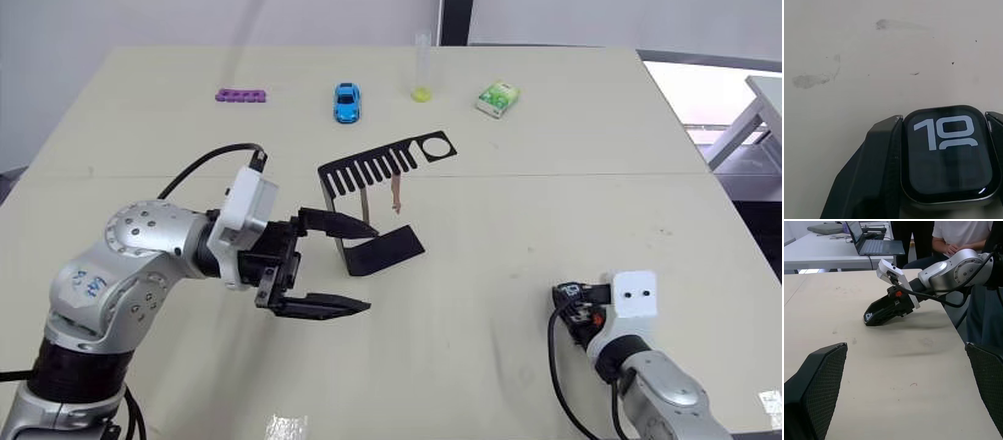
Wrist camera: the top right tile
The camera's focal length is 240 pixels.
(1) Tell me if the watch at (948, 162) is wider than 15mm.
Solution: Yes
